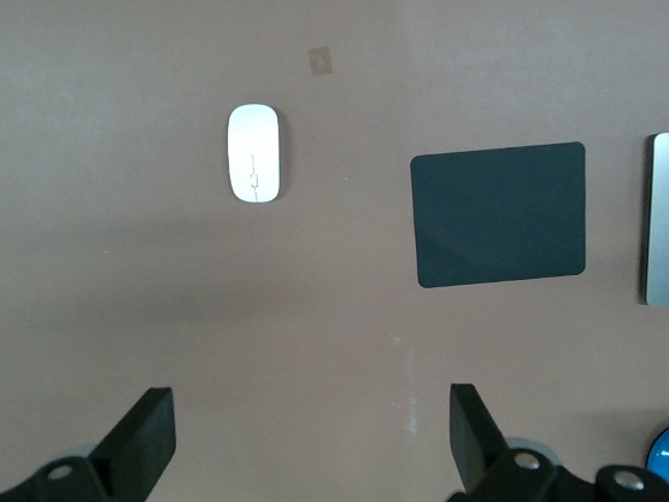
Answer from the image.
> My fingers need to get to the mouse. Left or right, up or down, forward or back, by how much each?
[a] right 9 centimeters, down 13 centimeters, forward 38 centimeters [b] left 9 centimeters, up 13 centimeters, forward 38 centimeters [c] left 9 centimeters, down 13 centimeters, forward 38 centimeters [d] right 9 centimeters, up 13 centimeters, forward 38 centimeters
[b]
